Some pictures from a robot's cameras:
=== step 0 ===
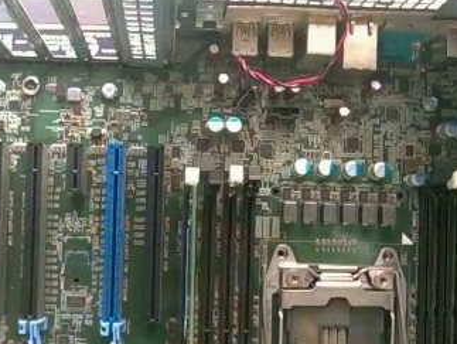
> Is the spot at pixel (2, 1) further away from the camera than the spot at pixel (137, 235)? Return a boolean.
False
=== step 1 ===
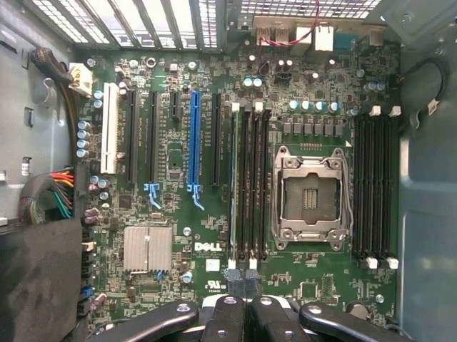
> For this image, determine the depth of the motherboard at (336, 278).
~0.284 m
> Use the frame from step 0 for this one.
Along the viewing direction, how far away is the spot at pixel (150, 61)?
~0.291 m
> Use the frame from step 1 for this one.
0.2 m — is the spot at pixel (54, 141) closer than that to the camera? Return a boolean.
False
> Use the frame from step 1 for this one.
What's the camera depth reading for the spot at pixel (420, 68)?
~0.258 m
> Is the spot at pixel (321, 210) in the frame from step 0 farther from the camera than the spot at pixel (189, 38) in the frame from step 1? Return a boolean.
True
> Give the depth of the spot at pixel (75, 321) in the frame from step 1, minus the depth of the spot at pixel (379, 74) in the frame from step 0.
-0.066 m
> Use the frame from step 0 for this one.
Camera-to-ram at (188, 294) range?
~0.281 m
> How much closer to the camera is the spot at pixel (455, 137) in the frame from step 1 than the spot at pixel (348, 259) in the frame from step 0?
0.078 m
